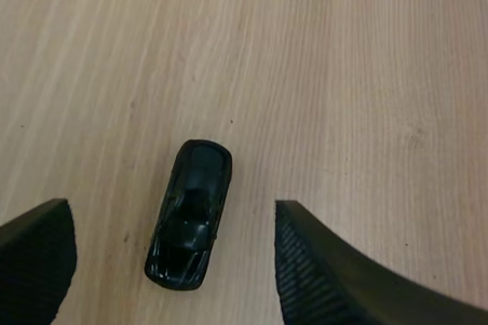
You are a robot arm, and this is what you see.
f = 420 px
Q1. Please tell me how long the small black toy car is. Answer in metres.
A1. about 0.068 metres

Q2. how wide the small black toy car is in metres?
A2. about 0.027 metres

